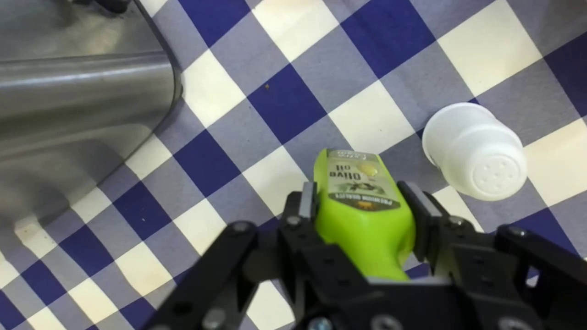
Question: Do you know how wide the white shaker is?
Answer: Best guess: 39 mm.

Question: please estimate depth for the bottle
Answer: 134 mm or so.

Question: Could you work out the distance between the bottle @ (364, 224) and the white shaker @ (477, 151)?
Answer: 69 mm

